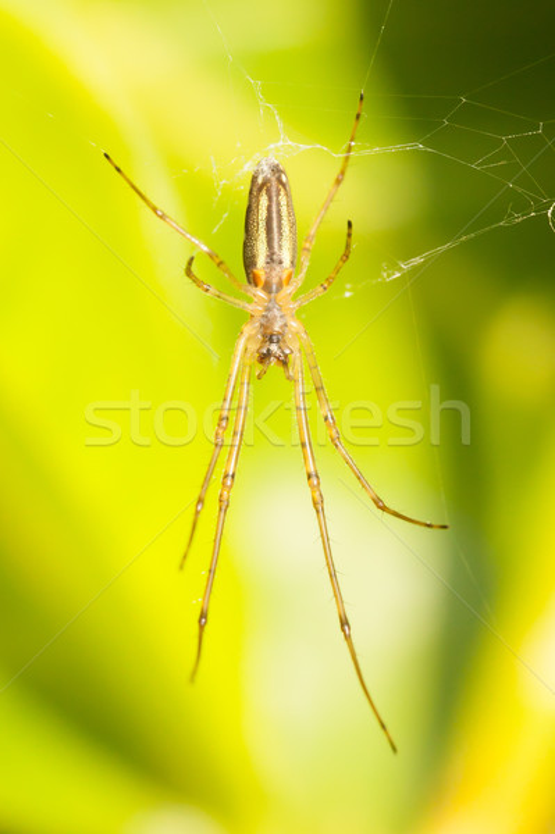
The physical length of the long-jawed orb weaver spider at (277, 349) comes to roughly 3 centimetres.
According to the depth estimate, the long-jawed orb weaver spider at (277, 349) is 6 centimetres from the camera.
